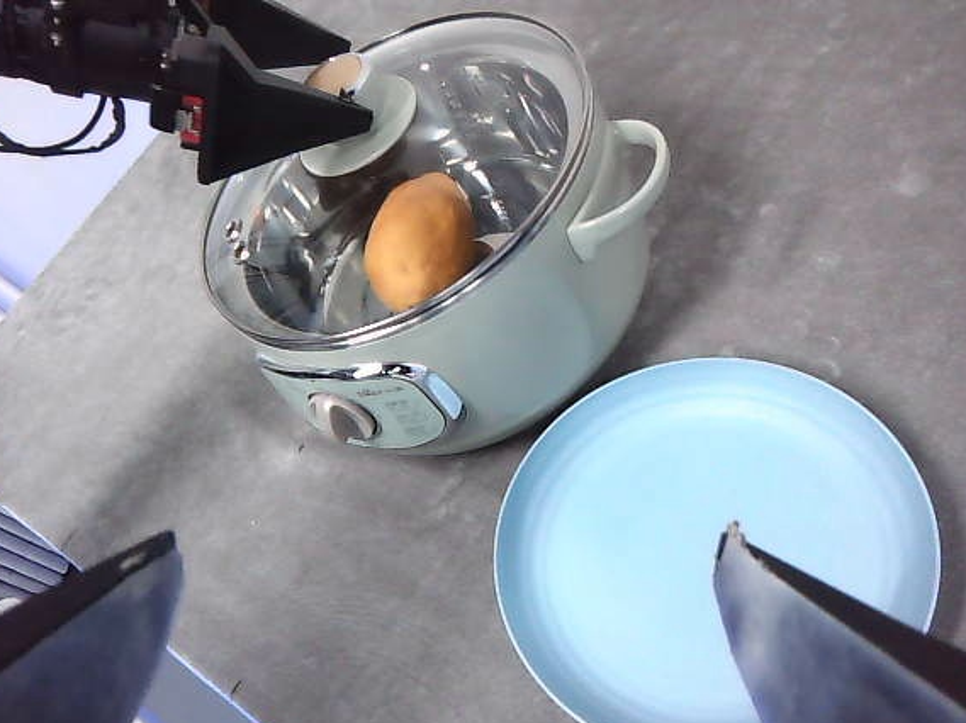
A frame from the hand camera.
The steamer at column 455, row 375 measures 23 cm across.
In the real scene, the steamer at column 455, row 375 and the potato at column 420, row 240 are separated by 9 cm, point to point.
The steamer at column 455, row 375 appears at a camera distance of 39 cm.
